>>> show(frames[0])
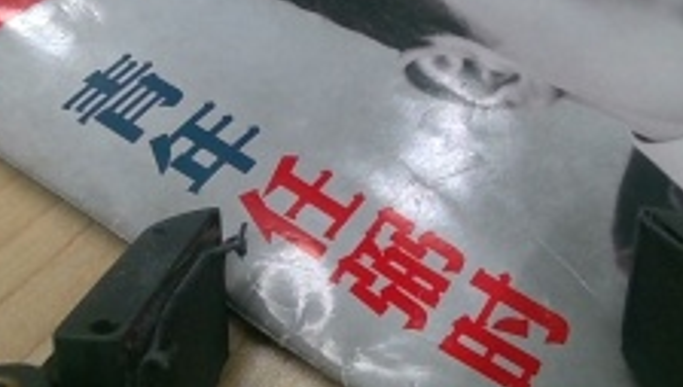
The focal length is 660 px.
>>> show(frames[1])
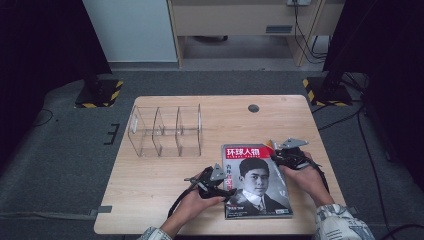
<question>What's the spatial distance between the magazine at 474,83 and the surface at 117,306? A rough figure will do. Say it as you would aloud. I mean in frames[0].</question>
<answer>ninety millimetres</answer>
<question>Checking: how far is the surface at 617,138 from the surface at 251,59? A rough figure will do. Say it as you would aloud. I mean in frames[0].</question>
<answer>seventy-five millimetres</answer>
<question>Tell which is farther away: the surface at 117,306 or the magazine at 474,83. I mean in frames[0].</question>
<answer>the magazine at 474,83</answer>
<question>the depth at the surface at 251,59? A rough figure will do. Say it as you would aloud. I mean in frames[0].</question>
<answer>one hundred thirty-seven millimetres</answer>
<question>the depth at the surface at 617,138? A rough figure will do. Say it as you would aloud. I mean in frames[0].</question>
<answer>one hundred thirty-one millimetres</answer>
